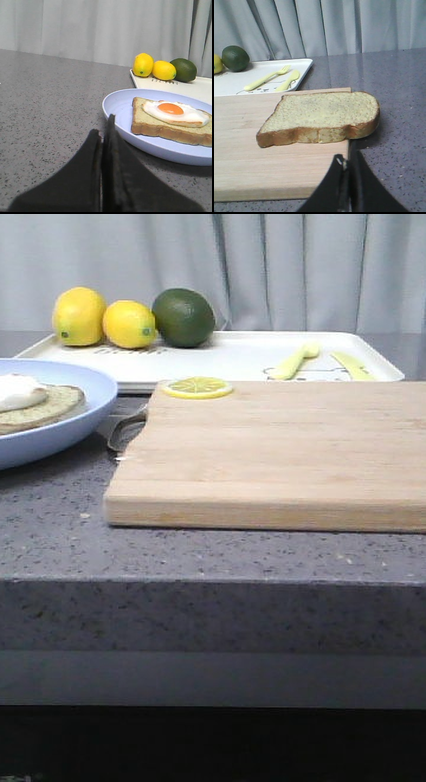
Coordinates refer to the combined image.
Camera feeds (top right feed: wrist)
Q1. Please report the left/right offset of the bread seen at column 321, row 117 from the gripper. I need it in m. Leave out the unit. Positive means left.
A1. 0.032

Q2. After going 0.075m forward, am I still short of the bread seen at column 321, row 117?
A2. Yes

